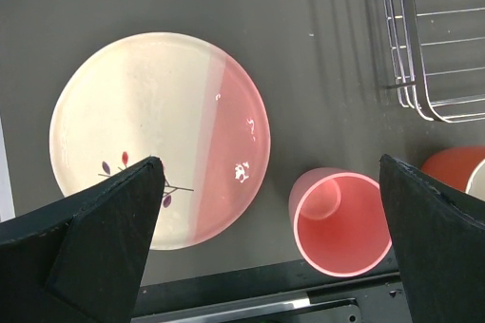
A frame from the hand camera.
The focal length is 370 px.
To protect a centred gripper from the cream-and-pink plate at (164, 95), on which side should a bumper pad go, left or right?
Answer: Left
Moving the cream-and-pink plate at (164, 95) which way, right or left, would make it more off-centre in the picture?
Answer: Left
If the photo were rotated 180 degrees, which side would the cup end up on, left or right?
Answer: Left
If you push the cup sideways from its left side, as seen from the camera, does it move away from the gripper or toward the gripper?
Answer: Away from the gripper
